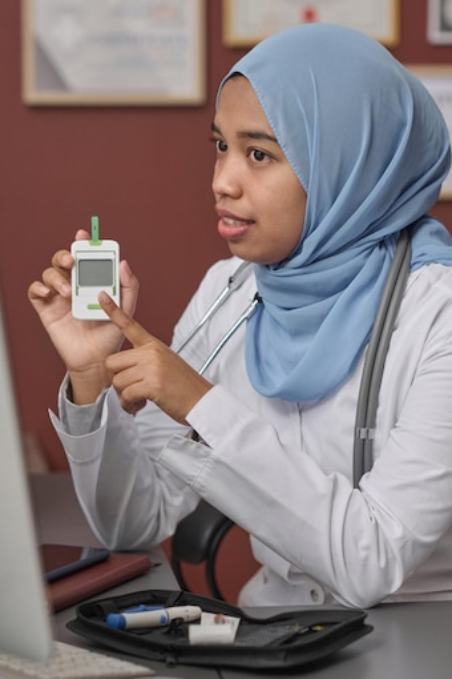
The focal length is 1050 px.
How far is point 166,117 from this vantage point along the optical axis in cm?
266

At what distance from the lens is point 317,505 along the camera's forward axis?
1.17m

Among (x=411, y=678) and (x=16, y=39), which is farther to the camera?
(x=16, y=39)

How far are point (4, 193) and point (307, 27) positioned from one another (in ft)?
4.43

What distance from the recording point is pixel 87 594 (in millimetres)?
1150

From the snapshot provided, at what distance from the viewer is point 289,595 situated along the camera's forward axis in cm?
149

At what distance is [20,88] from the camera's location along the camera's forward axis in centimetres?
264

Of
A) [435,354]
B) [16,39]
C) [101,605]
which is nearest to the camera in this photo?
[101,605]

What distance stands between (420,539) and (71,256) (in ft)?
1.75

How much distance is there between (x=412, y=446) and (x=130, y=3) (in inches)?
69.4

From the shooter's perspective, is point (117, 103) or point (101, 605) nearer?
point (101, 605)

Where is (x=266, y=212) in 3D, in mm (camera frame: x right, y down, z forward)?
(56, -174, 1443)

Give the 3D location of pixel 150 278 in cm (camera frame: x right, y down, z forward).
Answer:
(-19, -16, 270)

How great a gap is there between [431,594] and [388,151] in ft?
2.01

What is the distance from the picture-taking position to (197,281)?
270cm

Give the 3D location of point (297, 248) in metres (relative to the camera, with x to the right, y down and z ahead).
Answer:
(0.10, -0.13, 1.51)

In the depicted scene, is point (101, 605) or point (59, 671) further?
point (101, 605)

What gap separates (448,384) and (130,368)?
1.28 ft

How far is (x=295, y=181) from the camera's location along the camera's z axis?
1.45 meters

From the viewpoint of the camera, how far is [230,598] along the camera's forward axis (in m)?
2.72

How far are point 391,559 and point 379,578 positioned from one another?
0.10 feet

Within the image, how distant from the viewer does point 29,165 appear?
266cm

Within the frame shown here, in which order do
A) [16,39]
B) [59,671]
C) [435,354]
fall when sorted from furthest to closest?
1. [16,39]
2. [435,354]
3. [59,671]
